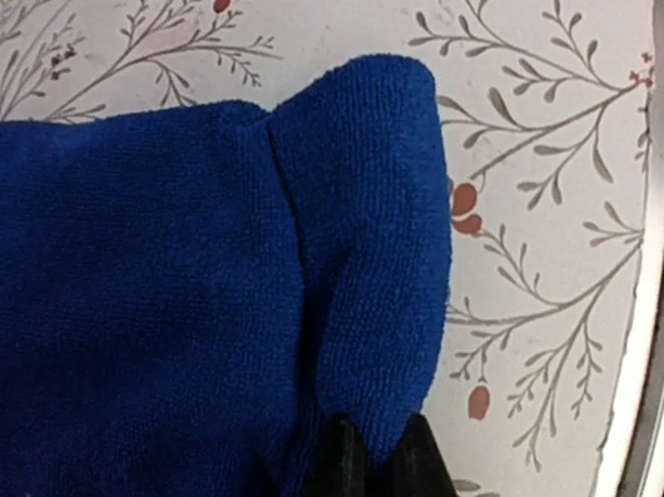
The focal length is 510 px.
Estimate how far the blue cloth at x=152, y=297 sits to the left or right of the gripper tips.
51 millimeters left

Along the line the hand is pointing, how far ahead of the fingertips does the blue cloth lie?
20 millimeters

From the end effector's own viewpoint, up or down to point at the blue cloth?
Up

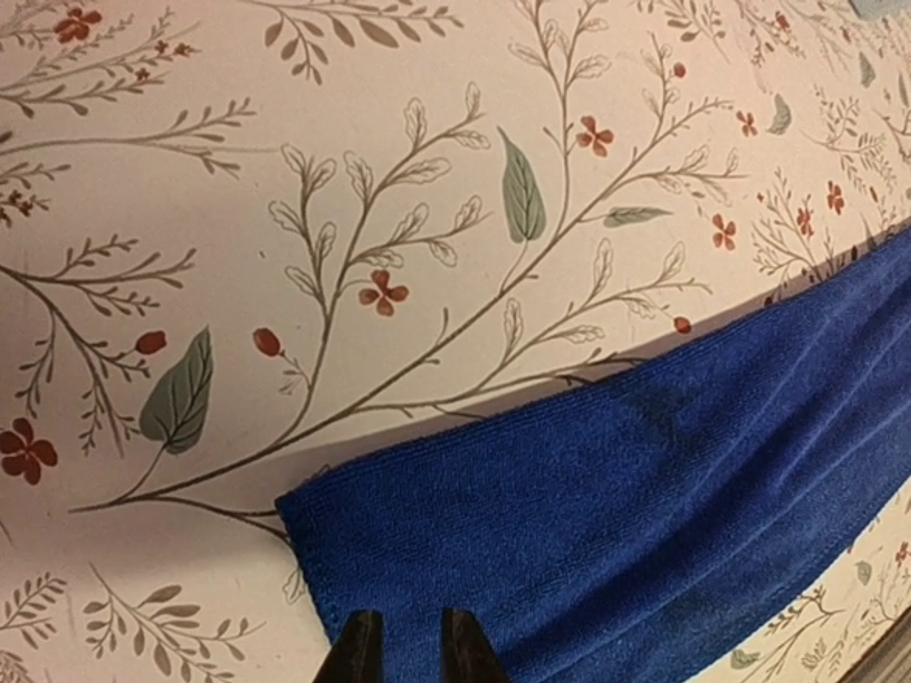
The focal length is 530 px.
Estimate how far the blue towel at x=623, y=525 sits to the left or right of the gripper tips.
67 millimeters right

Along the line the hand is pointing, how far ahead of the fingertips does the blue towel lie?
55 millimeters

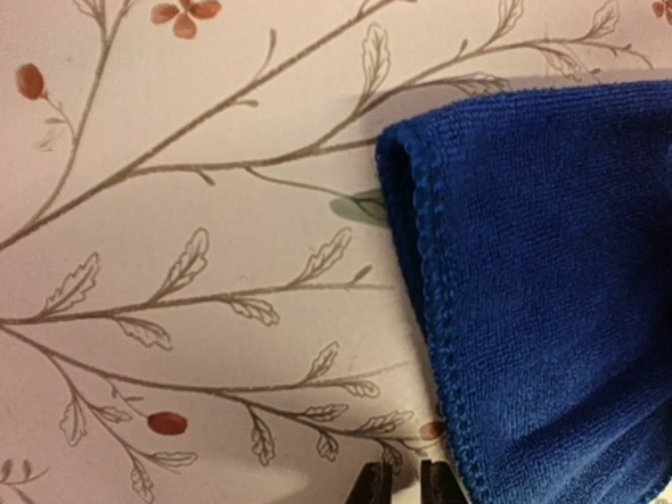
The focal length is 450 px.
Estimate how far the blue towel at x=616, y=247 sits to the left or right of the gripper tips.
52 millimeters right

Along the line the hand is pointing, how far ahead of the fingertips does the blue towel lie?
32 millimeters

